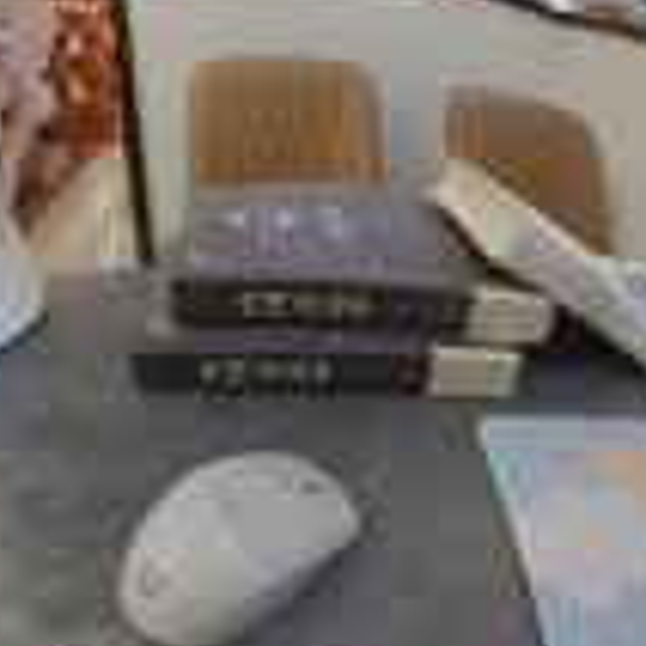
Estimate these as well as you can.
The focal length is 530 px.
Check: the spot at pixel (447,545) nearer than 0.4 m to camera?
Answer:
Yes.
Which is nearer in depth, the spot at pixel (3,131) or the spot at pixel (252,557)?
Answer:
spot at pixel (252,557)
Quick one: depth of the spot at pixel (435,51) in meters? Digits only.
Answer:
1.185
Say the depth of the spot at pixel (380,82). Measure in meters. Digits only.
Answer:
1.219
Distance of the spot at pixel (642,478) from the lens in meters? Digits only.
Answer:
0.282
